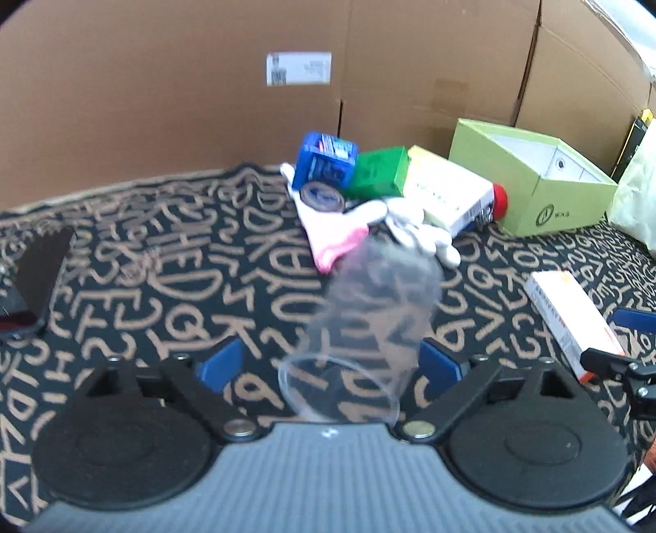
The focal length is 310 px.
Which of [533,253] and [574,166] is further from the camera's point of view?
[574,166]

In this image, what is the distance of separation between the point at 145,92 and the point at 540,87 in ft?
2.071

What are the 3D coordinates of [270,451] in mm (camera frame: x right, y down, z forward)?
(-12, 38, 54)

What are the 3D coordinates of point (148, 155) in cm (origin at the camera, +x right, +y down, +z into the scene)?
(-23.6, -14.6, 33.0)

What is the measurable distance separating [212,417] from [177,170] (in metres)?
0.381

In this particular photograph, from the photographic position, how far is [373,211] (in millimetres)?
290

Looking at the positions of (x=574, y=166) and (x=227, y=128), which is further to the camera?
(x=574, y=166)

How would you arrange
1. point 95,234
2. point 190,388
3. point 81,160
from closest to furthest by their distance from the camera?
point 190,388 < point 95,234 < point 81,160

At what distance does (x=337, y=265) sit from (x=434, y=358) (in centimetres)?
14.3

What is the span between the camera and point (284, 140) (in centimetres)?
37.8

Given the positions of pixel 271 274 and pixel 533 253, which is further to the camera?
pixel 533 253

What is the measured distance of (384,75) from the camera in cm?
34.5

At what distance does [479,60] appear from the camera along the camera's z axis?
34.7 cm

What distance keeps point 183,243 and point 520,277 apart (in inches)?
12.79

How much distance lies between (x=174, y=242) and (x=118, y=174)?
19.3 centimetres

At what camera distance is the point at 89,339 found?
6.58 inches

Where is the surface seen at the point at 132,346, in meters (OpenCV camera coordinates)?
(-0.134, 0.054, 0.172)

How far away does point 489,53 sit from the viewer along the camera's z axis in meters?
0.339

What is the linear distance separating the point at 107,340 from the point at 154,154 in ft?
0.870

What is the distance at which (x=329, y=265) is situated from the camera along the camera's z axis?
0.779 feet

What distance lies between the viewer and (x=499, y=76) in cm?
37.2

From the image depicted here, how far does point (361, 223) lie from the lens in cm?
26.9

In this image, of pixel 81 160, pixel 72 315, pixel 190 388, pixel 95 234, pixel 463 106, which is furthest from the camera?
pixel 463 106
